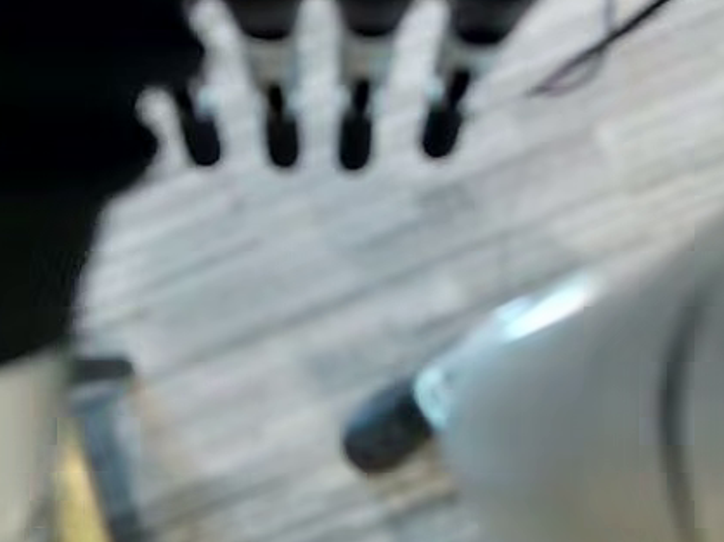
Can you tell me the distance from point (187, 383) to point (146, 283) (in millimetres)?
124

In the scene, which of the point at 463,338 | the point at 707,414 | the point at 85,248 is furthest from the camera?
the point at 463,338

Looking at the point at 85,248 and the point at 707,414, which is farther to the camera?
the point at 707,414

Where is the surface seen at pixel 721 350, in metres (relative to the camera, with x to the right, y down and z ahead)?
(0.084, 0.019, 0.135)

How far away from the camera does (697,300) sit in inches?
5.91

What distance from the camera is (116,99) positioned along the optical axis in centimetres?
6.6

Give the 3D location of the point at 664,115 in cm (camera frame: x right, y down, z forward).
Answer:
(33.6, -17.4, 62.2)

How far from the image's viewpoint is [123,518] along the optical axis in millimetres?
593

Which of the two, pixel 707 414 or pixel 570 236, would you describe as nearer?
pixel 707 414

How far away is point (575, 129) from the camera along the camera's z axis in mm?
623

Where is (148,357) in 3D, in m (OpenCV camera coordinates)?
(-0.239, 0.097, 0.608)

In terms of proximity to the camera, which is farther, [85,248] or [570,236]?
[570,236]

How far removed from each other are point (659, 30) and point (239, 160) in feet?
1.656

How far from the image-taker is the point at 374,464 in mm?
560

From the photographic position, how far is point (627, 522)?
18.7 cm

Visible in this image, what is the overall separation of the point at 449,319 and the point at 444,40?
1.604ft

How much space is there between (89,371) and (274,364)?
0.604 feet

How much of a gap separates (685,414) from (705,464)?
0.013m

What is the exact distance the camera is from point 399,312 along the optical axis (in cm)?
60.0

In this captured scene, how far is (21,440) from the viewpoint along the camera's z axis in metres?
0.100

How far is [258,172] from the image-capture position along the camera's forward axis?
62.7 cm

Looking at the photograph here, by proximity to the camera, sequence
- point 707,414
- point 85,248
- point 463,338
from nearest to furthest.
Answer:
1. point 85,248
2. point 707,414
3. point 463,338

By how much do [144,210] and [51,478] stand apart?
55.1 cm
